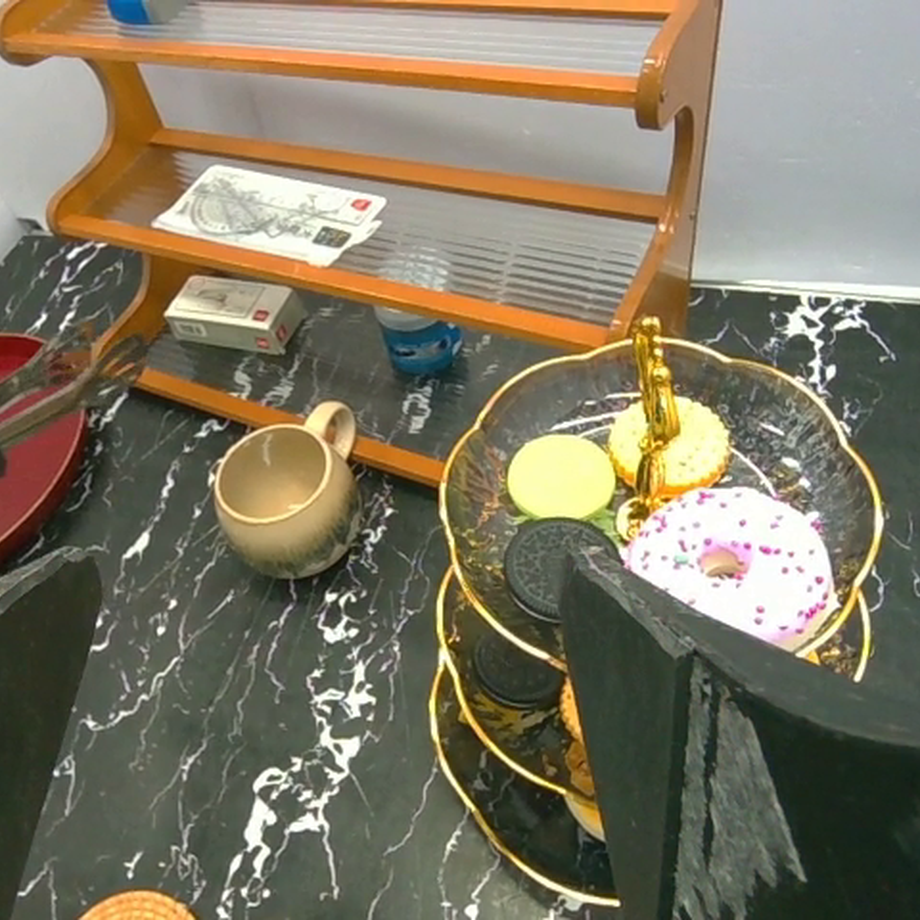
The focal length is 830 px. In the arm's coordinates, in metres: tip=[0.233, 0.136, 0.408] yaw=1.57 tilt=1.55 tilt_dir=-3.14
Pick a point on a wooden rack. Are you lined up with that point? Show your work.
Wooden rack: at (552, 286)
Spot straight below the gripper: below the picture
Gap right in the picture ~ 0.079 m
Gap up in the picture ~ 0.342 m
Picture right, in the arm's axes = (cos(yaw), sin(yaw)) = (cos(1.57), sin(1.57)) = (0.001, 1.000)
Picture up, in the arm's axes = (-sin(yaw), cos(yaw)) = (-1.000, 0.001)
Move = gap right * picture right + gap up * picture up = 0.079 * (0.001, 1.000) + 0.342 * (-1.000, 0.001) = (-0.342, 0.079) m
Target = tip + move = (0.233, 0.136) + (-0.342, 0.079) = (-0.109, 0.215) m
Length of the move = sqrt((-0.342)**2 + 0.079**2) = 0.351 m
Lined up (within 0.02 m)? 0.351 >= 0.02, so no
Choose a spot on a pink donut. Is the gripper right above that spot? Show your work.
Pink donut: at (727, 547)
Spot straight below the gripper: below the picture
Gap right in the picture ~ 0.105 m
Gap up in the picture ~ 0.079 m
Picture right, in the arm's axes = (cos(yaw), sin(yaw)) = (cos(1.57), sin(1.57)) = (0.001, 1.000)
Picture up, in the arm's axes = (-sin(yaw), cos(yaw)) = (-1.000, 0.001)
Move = gap right * picture right + gap up * picture up = 0.105 * (0.001, 1.000) + 0.079 * (-1.000, 0.001) = (-0.079, 0.105) m
Target = tip + move = (0.233, 0.136) + (-0.079, 0.105) = (0.154, 0.241) m
Length of the move = sqrt((-0.079)**2 + 0.105**2) = 0.131 m
Lined up (within 0.02 m)? 0.131 >= 0.02, so no
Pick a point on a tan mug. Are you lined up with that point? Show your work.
Tan mug: at (305, 516)
Spot straight below the gripper: below the picture
Gap right in the picture ~ -0.102 m
Gap up in the picture ~ 0.240 m
Picture right, in the arm's axes = (cos(yaw), sin(yaw)) = (cos(1.57), sin(1.57)) = (0.001, 1.000)
Picture up, in the arm's axes = (-sin(yaw), cos(yaw)) = (-1.000, 0.001)
Move = gap right * picture right + gap up * picture up = -0.102 * (0.001, 1.000) + 0.240 * (-1.000, 0.001) = (-0.240, -0.102) m
Target = tip + move = (0.233, 0.136) + (-0.240, -0.102) = (-0.007, 0.034) m
Length of the move = sqrt((-0.240)**2 + (-0.102)**2) = 0.261 m
Lined up (within 0.02 m)? 0.261 >= 0.02, so no
